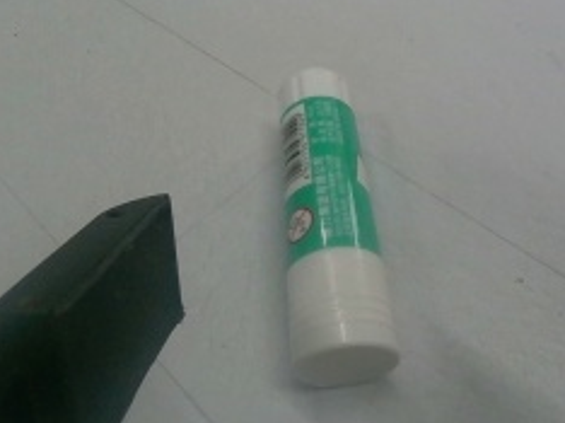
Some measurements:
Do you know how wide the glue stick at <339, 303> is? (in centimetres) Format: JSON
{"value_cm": 2.2}
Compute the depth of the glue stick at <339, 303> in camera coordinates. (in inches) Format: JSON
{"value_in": 4.8}
